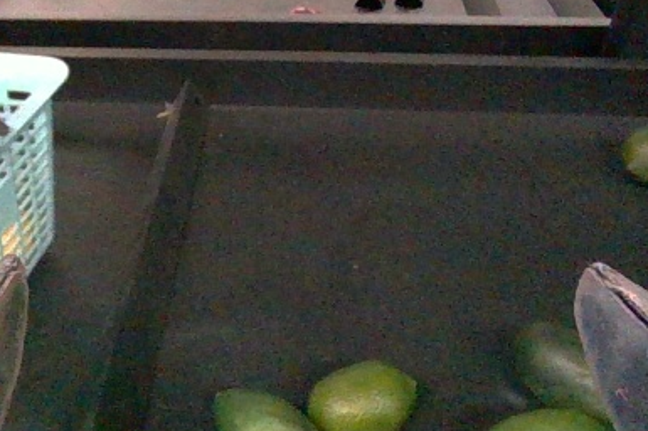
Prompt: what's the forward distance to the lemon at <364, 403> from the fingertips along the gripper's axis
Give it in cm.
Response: The lemon at <364, 403> is 24.7cm ahead.

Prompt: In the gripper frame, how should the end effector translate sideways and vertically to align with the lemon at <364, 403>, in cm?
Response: Move 7.7cm to the right and 34.3cm down.

